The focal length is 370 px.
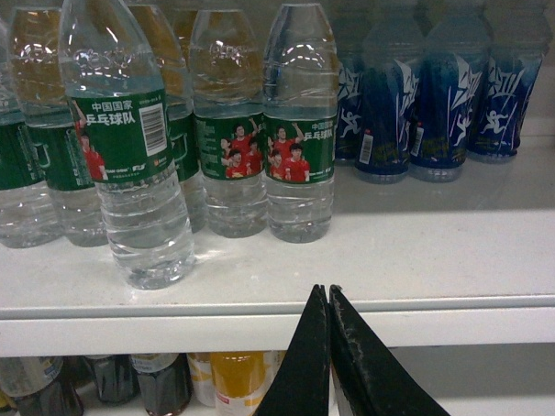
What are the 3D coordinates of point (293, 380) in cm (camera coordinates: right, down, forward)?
(0.3, 3.2, 6.6)

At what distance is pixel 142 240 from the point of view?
0.27m

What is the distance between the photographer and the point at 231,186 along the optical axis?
0.33 metres

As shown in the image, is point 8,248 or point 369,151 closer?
point 8,248

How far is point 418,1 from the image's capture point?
1.354ft

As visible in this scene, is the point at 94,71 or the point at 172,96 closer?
the point at 94,71

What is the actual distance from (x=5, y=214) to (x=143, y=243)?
0.515 feet

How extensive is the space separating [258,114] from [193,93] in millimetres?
55

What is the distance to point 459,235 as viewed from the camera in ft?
1.15

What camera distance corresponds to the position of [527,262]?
30.8 cm

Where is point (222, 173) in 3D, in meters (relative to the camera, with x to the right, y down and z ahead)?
(-0.048, -0.030, 0.320)

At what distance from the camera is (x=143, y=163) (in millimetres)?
242

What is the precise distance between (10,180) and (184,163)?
0.15 m

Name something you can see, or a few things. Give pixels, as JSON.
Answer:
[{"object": "water bottle", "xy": [130, 160]}]

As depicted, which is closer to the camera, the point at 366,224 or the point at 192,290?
the point at 192,290

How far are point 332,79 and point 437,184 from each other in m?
0.24

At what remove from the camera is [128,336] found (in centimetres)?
27.2

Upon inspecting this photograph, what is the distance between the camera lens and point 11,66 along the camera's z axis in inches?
10.94
